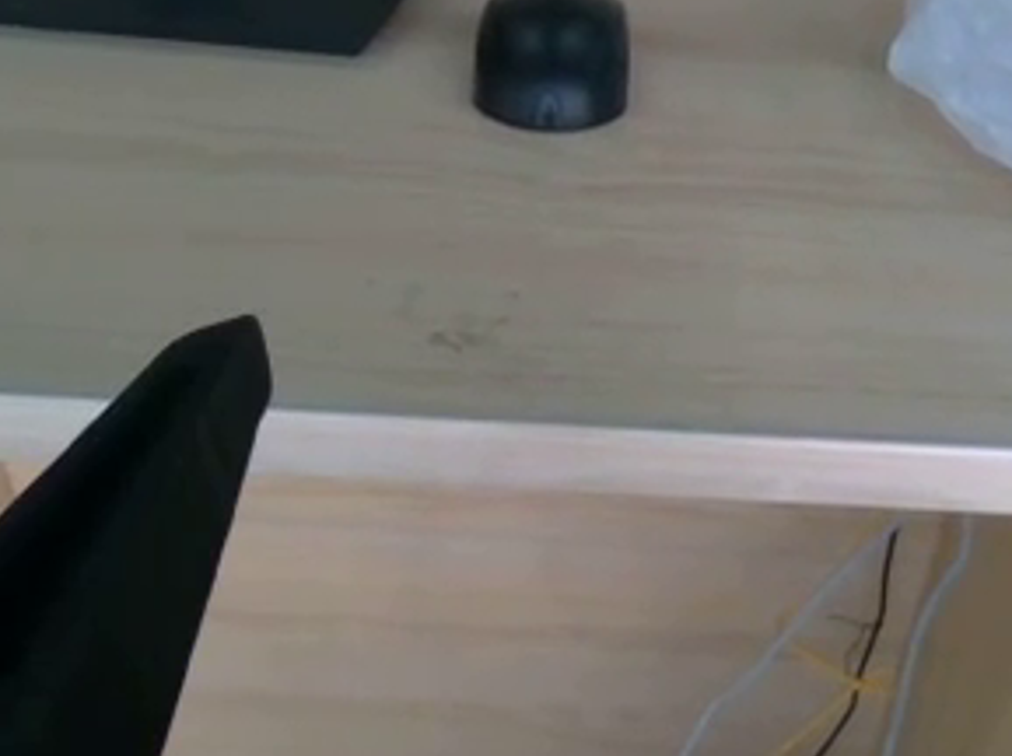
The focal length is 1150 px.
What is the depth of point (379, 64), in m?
0.369
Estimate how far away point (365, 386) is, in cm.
24.2
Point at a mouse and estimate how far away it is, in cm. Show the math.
Location: (555, 22)
Opposite edges: (477, 54), (628, 54)
Apparent size = 628 - 477 = 151 px
Physical size ~ 4.6 cm
Distance = focal length * physical size / apparent size = 1150 * 4.6 / 151 = 35.0 cm
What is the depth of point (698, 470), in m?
0.240
